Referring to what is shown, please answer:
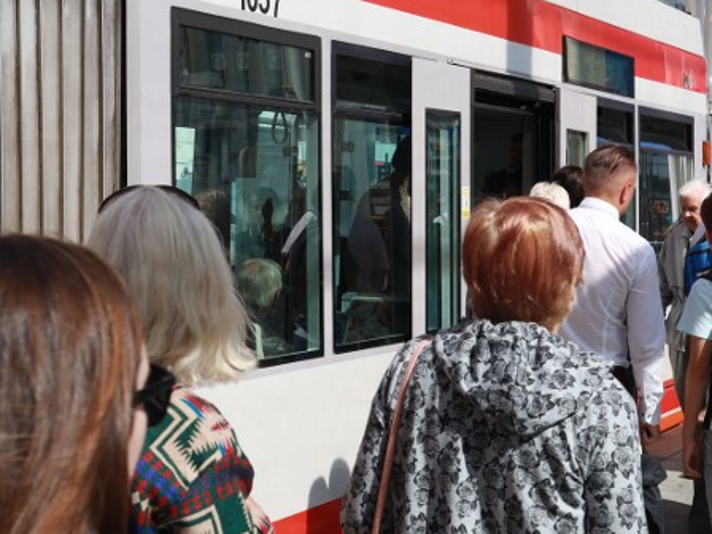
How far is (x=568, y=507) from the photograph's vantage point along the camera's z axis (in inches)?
112

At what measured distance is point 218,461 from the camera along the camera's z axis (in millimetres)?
2104

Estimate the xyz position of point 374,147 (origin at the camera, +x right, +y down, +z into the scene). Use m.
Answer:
(0.08, -0.51, 5.77)

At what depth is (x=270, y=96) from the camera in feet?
16.6

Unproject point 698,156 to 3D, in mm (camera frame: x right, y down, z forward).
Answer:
(2643, -855, 10575)

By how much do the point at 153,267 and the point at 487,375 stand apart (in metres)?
0.84

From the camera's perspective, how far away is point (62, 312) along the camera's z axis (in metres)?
1.24

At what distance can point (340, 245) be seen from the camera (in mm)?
5517

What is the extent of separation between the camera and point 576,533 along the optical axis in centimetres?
287

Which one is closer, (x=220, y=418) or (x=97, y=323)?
(x=97, y=323)

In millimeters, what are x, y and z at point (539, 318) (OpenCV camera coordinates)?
(404, 114, 3014)

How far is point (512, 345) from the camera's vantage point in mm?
2905

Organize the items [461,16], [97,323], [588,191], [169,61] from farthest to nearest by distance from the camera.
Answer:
[461,16] > [588,191] > [169,61] > [97,323]

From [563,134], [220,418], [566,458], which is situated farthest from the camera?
[563,134]

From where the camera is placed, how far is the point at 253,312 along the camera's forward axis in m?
5.04

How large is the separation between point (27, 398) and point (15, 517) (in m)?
0.10

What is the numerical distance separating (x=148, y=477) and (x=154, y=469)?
0.02 m

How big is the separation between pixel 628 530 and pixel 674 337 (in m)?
4.31

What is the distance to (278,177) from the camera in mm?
5131

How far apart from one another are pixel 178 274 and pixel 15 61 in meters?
1.93

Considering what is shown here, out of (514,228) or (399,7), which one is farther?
(399,7)

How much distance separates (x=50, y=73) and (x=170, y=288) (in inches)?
79.2

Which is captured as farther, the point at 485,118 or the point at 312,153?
the point at 485,118
